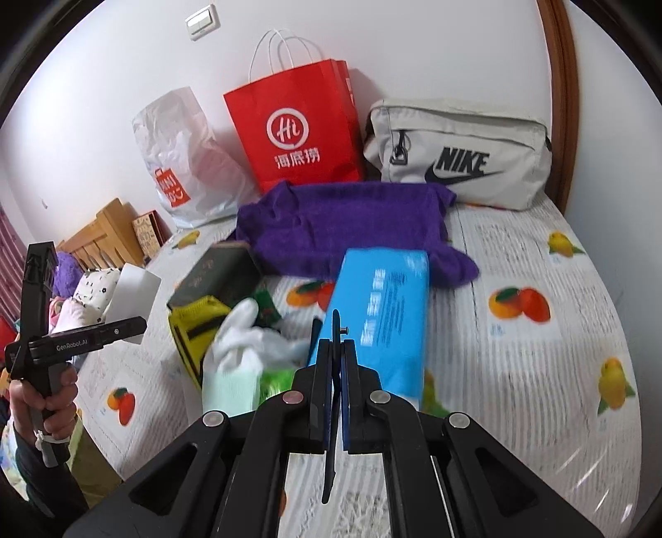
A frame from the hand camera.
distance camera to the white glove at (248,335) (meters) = 0.213
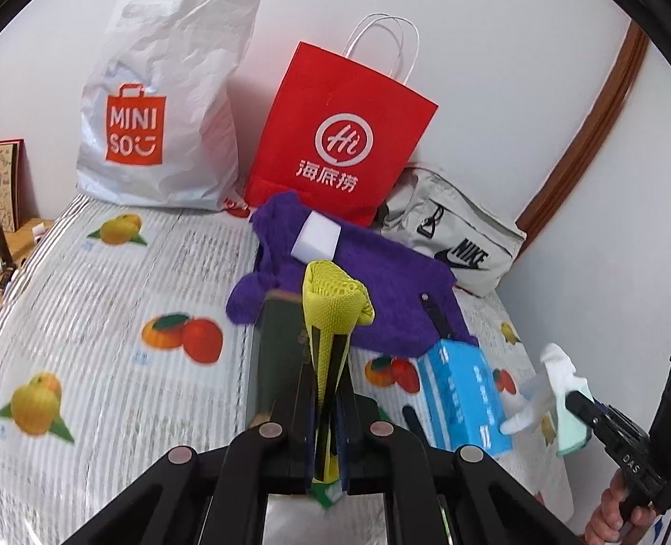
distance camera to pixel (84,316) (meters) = 0.207
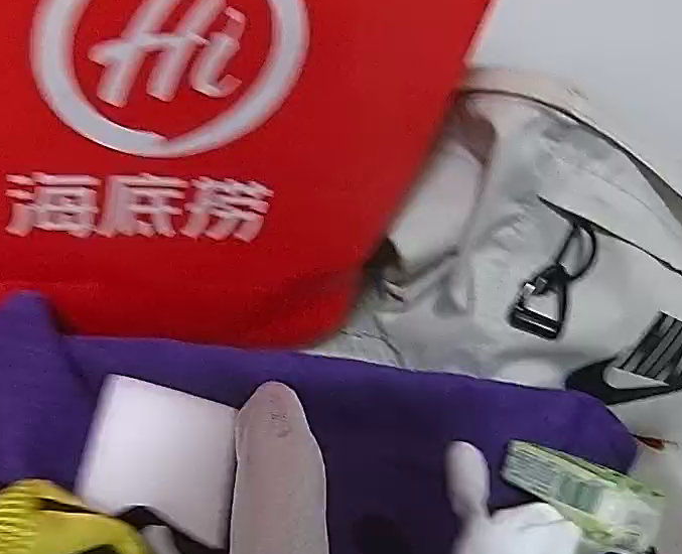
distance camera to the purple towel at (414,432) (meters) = 0.294
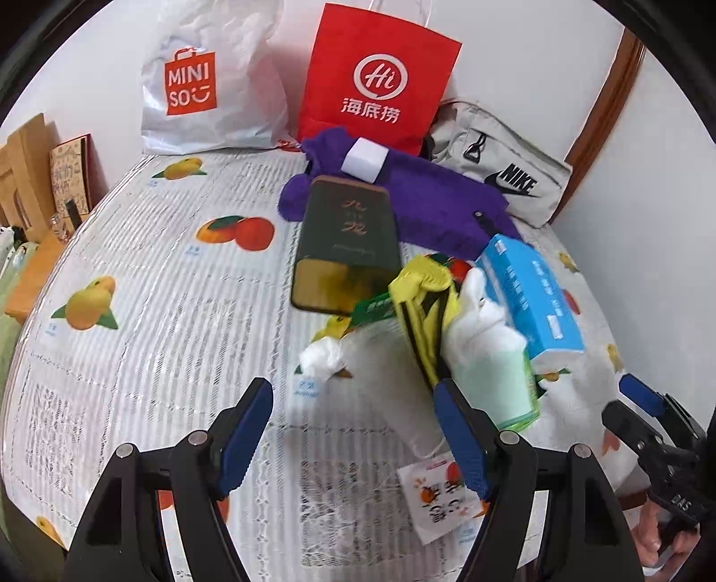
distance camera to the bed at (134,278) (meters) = 0.196
